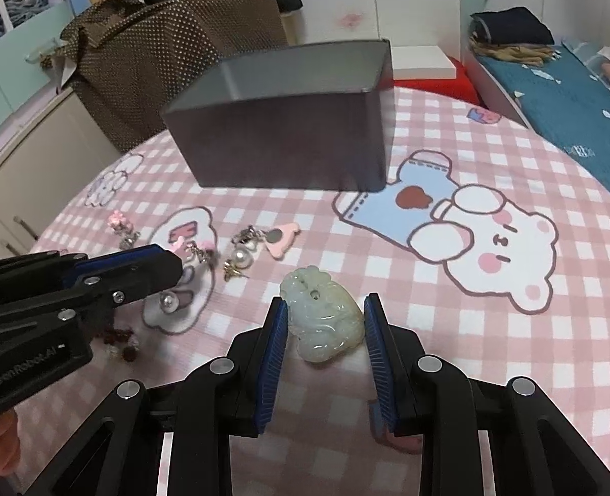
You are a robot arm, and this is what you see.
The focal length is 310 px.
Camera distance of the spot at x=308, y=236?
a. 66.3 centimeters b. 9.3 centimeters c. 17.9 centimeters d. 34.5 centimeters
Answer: c
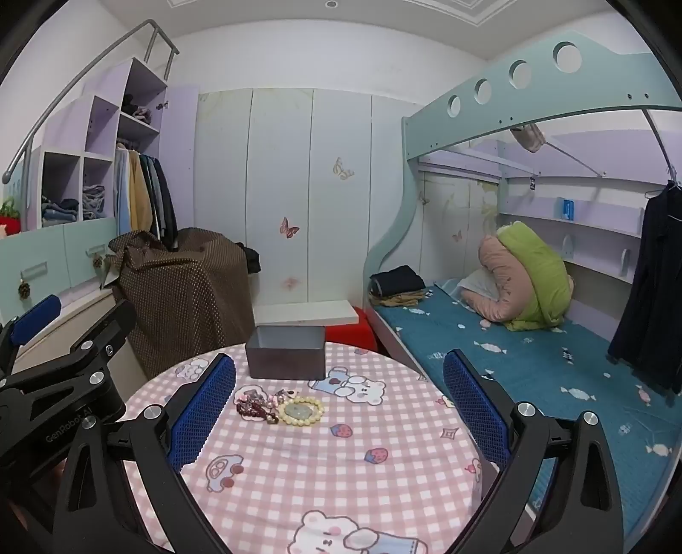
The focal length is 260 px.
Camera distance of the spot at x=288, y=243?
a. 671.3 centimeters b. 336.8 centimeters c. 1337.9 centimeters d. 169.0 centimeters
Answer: d
